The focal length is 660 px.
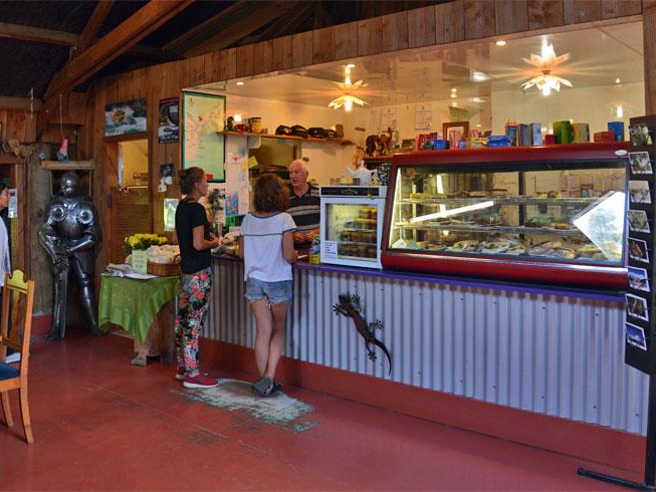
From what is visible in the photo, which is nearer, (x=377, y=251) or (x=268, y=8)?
(x=377, y=251)

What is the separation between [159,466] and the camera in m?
3.88

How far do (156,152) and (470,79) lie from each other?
3.48 metres

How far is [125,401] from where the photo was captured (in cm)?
509

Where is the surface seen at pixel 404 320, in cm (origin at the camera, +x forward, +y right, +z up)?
(467, 54, -53)

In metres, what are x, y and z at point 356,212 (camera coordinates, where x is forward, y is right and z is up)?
(5.06, 0.22, 0.26)

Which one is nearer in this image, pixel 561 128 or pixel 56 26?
pixel 561 128

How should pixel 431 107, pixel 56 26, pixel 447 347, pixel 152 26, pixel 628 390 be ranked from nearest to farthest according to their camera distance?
pixel 628 390 < pixel 447 347 < pixel 152 26 < pixel 56 26 < pixel 431 107

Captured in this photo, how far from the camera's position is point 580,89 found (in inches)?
325

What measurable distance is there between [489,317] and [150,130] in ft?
14.5

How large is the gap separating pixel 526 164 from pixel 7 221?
5.97 m

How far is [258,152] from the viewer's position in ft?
25.6

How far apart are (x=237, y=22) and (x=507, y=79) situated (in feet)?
10.1

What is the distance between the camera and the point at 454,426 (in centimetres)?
443

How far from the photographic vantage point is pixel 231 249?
587cm

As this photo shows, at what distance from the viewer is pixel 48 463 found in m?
3.94

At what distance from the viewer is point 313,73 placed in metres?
6.25

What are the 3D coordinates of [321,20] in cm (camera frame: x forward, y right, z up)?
(733, -7, 250)

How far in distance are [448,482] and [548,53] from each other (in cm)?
407

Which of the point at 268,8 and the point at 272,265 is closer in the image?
the point at 272,265

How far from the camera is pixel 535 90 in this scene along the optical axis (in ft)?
27.3

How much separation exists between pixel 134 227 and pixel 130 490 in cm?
435

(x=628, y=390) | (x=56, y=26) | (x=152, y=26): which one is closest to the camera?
(x=628, y=390)
